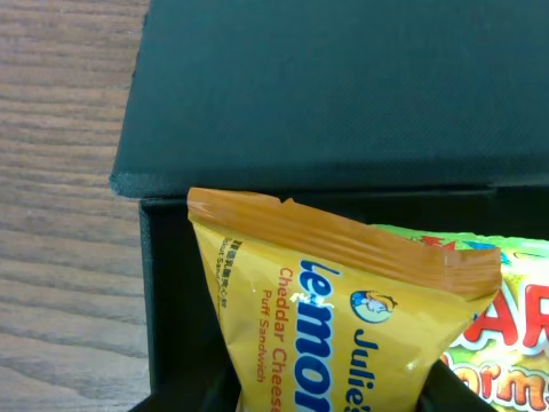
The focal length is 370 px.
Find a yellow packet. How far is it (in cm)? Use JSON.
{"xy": [348, 302], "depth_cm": 6.4}
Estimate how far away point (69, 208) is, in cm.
15.8
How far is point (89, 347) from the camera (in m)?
0.16
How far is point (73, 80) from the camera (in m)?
0.16
